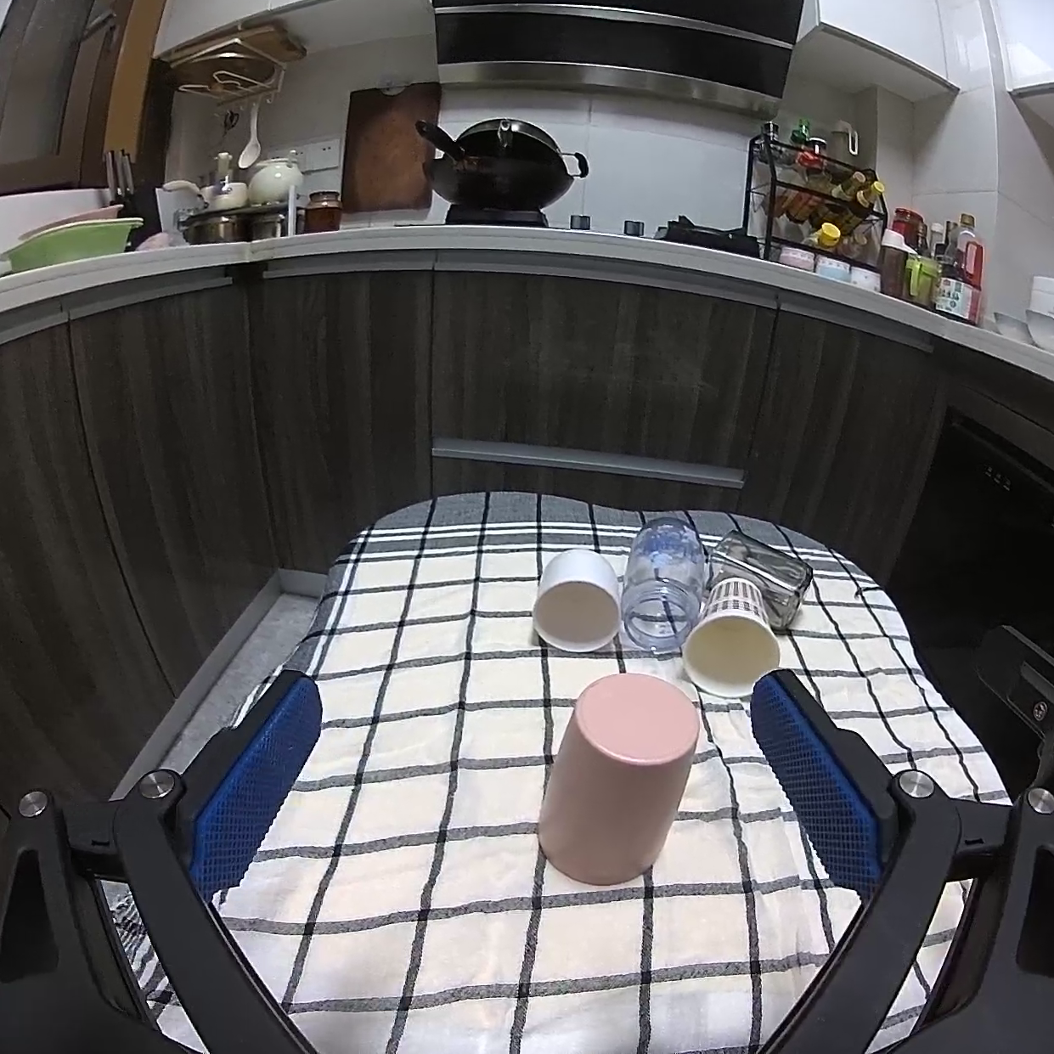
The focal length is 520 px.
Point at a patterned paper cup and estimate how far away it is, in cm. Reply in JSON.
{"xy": [734, 639], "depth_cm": 35.9}
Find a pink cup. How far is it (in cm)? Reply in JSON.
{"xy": [619, 779], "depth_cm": 20.0}
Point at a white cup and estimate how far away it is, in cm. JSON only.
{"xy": [578, 600], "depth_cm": 39.3}
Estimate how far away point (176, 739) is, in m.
0.742
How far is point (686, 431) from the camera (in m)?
0.908
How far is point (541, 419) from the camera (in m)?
0.922
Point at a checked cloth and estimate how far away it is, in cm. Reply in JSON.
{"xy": [407, 681], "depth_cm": 36.4}
